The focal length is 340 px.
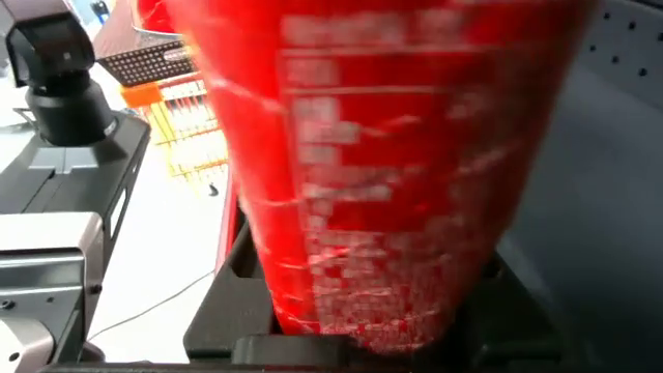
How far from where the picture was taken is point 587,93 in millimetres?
279

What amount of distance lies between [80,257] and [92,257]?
0.058ft

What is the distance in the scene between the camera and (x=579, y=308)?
157mm

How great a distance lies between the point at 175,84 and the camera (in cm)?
72.0

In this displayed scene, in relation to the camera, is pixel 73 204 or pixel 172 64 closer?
pixel 73 204

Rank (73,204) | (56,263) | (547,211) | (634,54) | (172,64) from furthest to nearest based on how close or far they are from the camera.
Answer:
(172,64)
(73,204)
(56,263)
(634,54)
(547,211)

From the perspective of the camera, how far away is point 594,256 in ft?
0.571

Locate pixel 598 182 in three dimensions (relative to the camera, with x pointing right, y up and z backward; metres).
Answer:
(0.164, 0.002, -0.207)

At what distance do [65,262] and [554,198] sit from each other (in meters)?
0.398

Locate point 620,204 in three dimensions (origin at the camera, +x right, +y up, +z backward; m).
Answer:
(0.167, -0.010, -0.194)

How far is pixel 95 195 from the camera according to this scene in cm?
39.6

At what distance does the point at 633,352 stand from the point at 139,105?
83.2 centimetres

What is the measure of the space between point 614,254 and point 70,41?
1.750 ft

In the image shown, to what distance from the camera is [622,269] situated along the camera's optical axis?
0.549 feet

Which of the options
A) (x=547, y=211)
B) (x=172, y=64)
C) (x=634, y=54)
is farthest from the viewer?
(x=172, y=64)

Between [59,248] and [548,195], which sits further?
[59,248]

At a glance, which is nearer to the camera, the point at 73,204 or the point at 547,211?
the point at 547,211

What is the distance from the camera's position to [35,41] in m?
0.364

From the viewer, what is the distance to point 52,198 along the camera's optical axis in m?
0.390

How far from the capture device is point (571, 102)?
27.3cm

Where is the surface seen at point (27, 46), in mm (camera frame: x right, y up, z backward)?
(-323, 151, -361)

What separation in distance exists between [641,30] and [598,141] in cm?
9.0

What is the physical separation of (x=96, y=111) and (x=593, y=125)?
54.0cm
